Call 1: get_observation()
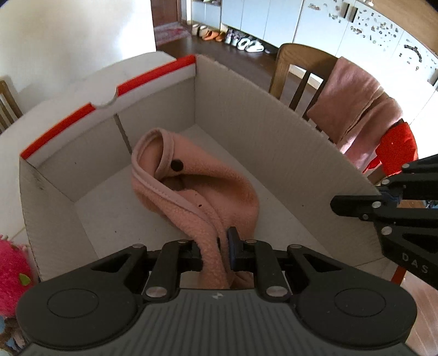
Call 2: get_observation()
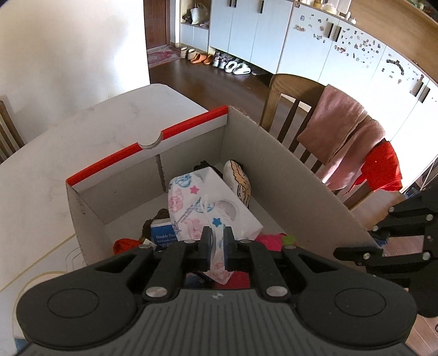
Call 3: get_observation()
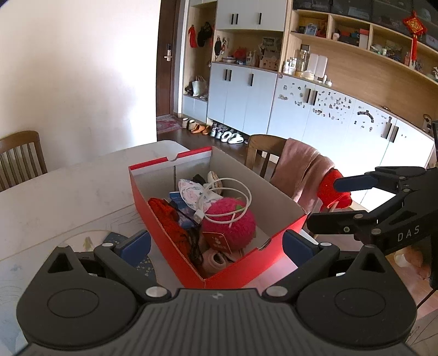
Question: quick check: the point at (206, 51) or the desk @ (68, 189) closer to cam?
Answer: desk @ (68, 189)

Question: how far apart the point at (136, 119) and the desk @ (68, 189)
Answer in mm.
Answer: 977

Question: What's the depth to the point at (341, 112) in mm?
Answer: 1480

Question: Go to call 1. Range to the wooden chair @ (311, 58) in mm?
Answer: 427

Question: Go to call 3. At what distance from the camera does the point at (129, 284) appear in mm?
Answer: 61

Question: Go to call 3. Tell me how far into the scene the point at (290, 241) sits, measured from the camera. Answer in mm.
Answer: 118

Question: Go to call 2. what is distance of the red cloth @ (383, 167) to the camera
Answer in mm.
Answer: 383

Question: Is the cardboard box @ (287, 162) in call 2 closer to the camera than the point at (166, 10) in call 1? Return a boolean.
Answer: true

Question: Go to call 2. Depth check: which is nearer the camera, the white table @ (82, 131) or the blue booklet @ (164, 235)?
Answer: blue booklet

